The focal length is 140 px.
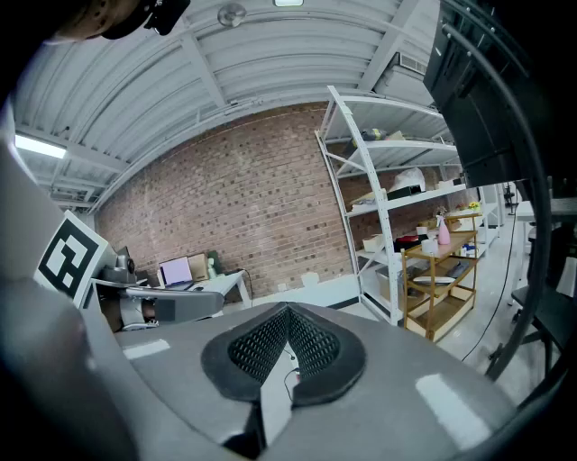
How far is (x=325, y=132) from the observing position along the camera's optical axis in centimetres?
114.5

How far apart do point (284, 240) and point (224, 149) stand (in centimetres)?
120.8

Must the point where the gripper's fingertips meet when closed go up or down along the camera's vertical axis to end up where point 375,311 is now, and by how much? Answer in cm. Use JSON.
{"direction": "down", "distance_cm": 66.7}

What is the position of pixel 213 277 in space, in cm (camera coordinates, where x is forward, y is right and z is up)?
(123.2, -76.0, -45.4)

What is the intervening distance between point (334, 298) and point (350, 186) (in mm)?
1189

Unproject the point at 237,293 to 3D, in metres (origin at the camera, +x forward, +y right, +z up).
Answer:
(1.330, -0.546, -0.654)

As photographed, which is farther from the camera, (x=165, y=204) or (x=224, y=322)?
(x=165, y=204)

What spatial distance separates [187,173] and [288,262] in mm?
1537

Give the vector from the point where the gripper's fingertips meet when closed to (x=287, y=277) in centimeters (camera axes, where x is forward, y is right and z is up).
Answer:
(125.1, -1.3, -41.1)

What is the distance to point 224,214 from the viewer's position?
132.6 cm

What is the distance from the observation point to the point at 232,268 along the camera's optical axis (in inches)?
52.98

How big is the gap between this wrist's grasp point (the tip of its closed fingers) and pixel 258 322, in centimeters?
3.6

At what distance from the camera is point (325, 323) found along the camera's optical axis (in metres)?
0.07

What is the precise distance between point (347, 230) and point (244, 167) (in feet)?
4.01

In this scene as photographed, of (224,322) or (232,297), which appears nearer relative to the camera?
(224,322)

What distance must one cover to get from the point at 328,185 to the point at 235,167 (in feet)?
3.23

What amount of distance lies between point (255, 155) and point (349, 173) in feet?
3.24

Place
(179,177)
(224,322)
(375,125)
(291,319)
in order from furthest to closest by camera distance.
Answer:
1. (179,177)
2. (375,125)
3. (291,319)
4. (224,322)

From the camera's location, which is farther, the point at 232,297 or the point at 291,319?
the point at 232,297

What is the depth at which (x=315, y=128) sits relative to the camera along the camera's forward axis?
4.254 feet

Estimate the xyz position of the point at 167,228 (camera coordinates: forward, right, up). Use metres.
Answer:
(1.320, -1.459, 0.052)

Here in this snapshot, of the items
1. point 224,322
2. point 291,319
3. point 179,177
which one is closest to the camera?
point 224,322

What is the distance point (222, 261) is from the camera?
134.1cm

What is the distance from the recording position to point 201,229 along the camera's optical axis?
1327 mm

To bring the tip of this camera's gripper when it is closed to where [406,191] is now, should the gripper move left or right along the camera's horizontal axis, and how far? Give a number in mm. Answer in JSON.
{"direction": "right", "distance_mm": 794}

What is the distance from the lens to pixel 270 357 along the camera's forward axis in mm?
76

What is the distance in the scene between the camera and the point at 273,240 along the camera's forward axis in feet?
4.40
